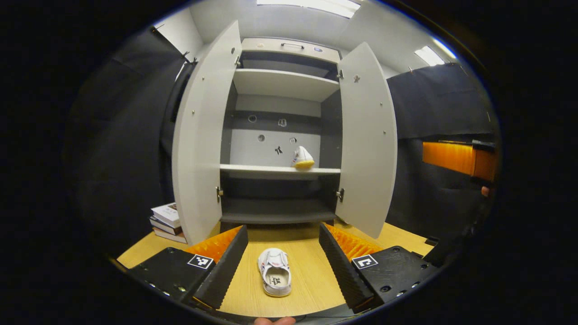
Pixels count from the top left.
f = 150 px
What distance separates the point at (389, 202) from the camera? 0.284 meters
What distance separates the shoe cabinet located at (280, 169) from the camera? 0.472 meters
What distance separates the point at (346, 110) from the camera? 0.491 meters
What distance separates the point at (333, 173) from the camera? 0.519 meters
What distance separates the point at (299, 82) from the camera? 0.543 meters
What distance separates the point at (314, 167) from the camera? 0.796 meters
